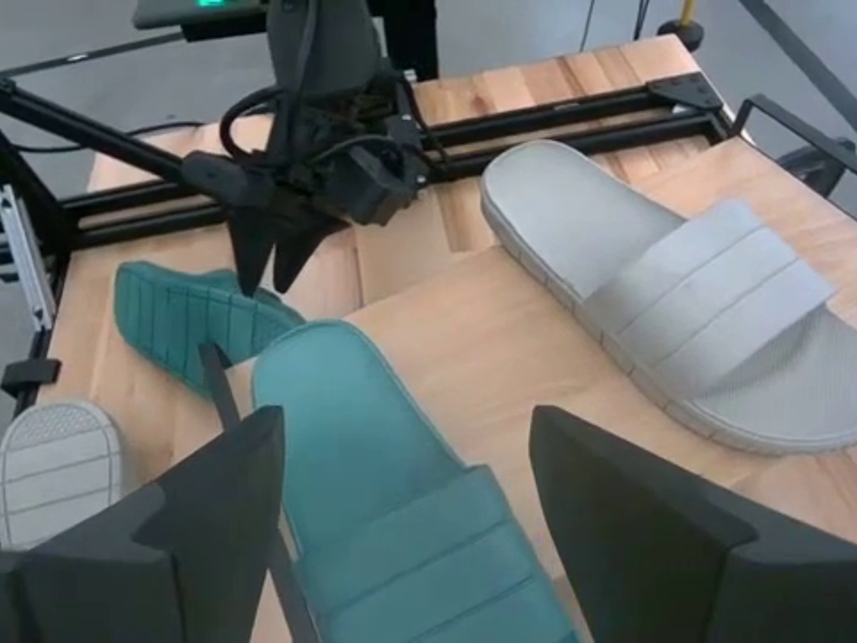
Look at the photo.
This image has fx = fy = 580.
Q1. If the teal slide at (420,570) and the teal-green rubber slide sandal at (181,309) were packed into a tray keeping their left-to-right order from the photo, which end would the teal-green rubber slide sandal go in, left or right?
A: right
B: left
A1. B

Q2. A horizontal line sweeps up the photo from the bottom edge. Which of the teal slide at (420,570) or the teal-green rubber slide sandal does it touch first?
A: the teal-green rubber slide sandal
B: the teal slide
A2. B

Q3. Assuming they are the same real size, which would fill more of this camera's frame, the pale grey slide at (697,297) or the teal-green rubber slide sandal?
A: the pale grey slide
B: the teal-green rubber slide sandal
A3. A

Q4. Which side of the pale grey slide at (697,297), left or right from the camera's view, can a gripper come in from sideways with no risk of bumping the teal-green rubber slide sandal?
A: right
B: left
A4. A

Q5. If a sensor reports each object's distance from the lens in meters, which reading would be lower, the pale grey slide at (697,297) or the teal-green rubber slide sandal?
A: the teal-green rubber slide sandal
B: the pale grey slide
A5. B

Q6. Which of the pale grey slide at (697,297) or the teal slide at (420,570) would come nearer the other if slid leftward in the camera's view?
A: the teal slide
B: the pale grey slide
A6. B

